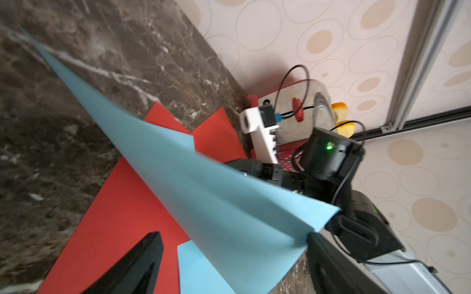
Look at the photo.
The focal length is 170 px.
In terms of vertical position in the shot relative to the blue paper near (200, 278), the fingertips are further up.
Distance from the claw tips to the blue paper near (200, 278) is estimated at 15.2cm.
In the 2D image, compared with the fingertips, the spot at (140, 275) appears lower.
